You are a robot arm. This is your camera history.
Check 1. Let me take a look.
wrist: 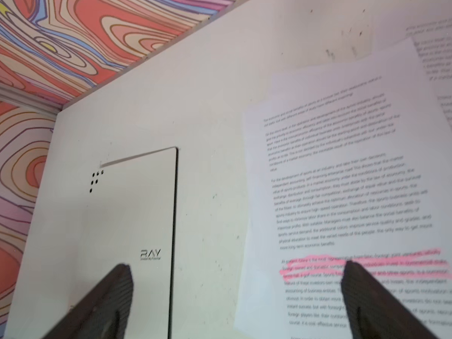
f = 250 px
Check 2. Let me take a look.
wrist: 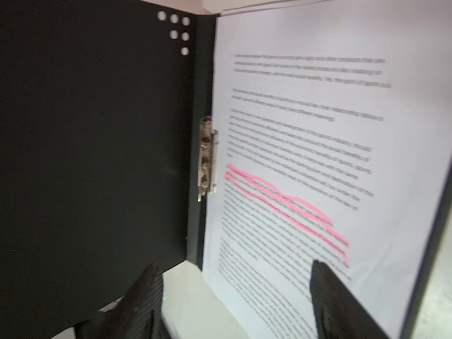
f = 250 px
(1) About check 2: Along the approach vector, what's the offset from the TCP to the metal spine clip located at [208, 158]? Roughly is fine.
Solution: Close to 198 millimeters.
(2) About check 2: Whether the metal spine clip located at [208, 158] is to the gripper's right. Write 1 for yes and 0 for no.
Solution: 0
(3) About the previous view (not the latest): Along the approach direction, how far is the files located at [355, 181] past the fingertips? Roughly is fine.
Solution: About 146 millimeters.
